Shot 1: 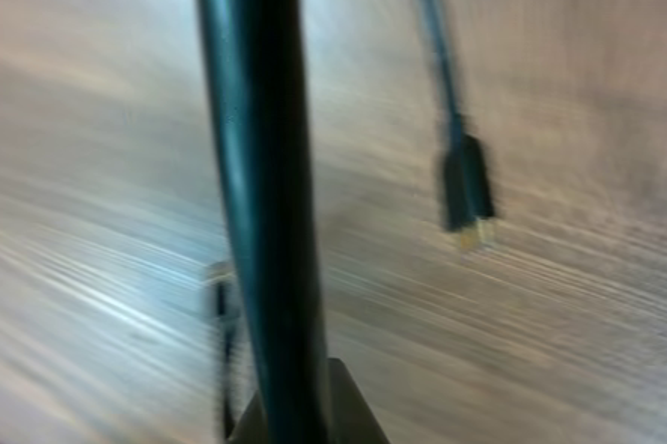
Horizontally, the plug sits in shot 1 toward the right.
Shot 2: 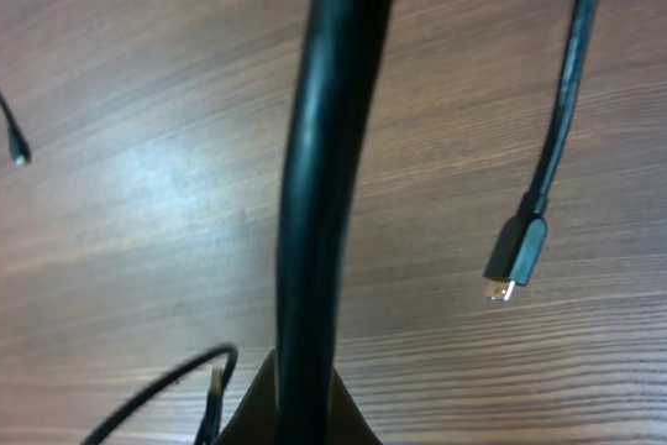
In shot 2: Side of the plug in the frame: right.
